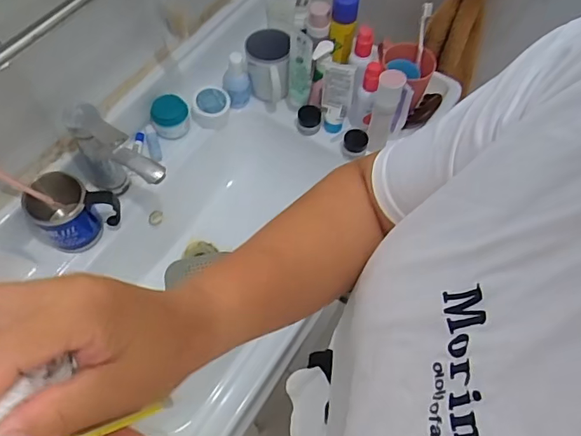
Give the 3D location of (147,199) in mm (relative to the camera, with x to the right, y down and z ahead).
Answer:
(-248, -31, 835)

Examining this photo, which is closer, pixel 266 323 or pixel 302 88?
pixel 266 323

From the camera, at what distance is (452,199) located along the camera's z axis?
0.973ft

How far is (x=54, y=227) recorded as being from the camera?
0.683 metres

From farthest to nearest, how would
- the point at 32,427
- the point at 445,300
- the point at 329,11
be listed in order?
1. the point at 329,11
2. the point at 445,300
3. the point at 32,427

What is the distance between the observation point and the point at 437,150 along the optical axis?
1.084ft

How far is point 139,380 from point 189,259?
659 mm

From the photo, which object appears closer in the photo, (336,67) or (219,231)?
(336,67)

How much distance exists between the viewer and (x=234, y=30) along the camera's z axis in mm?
918

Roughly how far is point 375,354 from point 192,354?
0.389ft

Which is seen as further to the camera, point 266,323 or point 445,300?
point 266,323

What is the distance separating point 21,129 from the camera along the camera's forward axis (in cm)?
71.2

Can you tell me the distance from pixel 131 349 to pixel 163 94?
69.4 cm

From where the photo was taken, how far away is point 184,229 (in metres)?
0.883

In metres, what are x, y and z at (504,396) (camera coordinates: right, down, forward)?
(0.097, 0.081, 0.219)

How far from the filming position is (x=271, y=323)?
32.1cm

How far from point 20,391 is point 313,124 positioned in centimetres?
71.6

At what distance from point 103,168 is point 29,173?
10.4 cm

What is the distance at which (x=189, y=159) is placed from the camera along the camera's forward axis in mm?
867

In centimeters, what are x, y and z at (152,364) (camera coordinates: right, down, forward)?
(-6.7, 7.2, 23.7)

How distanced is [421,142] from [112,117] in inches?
24.42

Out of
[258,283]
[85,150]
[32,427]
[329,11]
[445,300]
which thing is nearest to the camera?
[32,427]

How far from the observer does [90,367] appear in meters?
0.227
